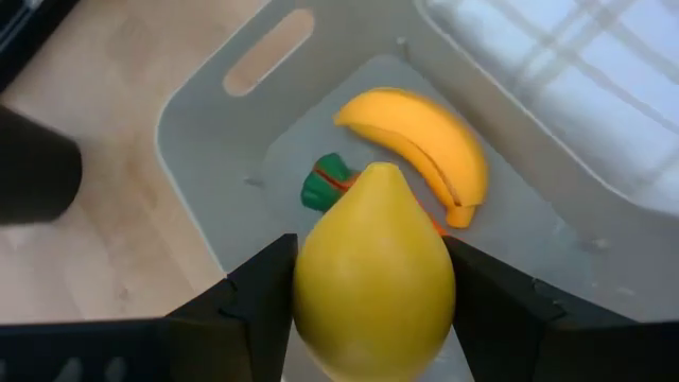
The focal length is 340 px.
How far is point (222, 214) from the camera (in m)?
0.17
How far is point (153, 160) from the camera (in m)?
0.26
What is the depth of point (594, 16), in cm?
16.0
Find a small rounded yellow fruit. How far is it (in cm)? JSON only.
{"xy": [371, 244], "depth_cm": 8.0}
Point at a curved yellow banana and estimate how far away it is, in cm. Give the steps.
Pixel: (419, 143)
Edge pixels: (365, 92), (483, 198)
Size in the image = √((483 - 365)² + (198 - 92)²) = 159 px
True size ≈ 8.0 cm
Depth = focal length · true size / size in the image = 340 · 8.0 / 159 = 17.1 cm
